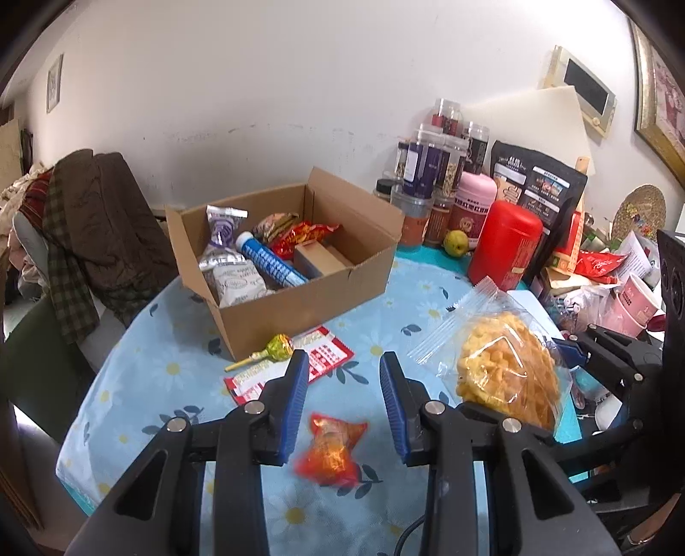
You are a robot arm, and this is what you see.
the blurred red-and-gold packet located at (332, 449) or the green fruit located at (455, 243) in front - The blurred red-and-gold packet
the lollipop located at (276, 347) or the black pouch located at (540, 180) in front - The lollipop
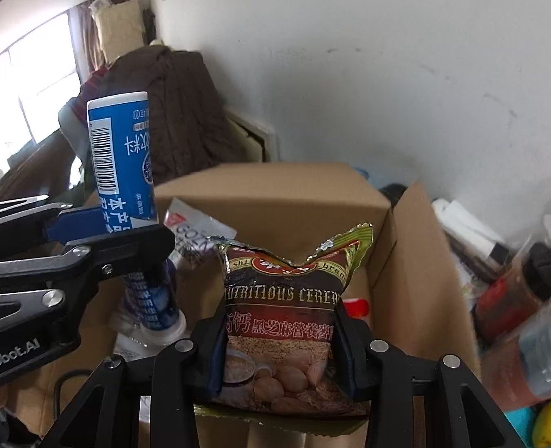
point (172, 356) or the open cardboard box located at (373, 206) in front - Point (172, 356)
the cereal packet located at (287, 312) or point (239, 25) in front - The cereal packet located at (287, 312)
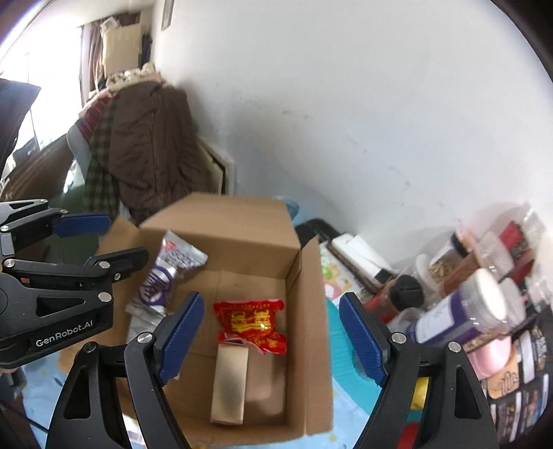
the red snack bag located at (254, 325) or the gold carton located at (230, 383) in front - The gold carton
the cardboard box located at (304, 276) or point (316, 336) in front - Point (316, 336)
